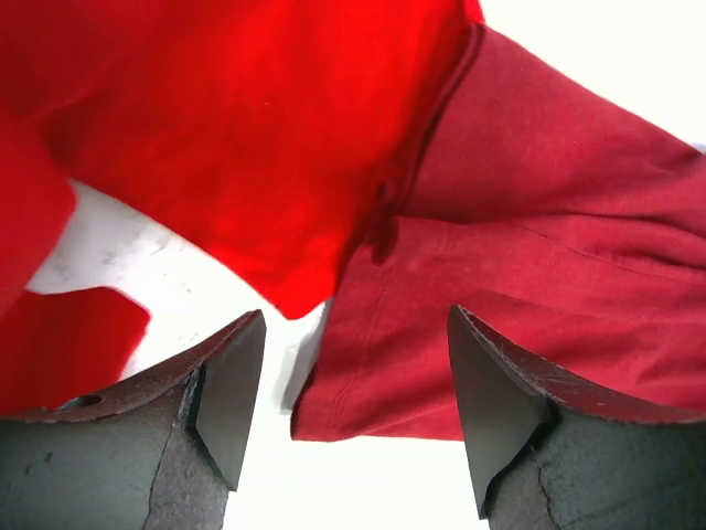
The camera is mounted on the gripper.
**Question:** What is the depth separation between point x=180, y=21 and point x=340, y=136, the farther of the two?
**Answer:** 0.030m.

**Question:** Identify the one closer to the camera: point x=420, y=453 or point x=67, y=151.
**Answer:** Point x=67, y=151.

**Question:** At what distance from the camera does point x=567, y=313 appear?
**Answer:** 0.247m.

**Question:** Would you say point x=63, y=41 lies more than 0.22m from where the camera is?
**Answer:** No.

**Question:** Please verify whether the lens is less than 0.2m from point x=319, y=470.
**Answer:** No.

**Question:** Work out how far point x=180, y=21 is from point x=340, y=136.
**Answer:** 0.072m.

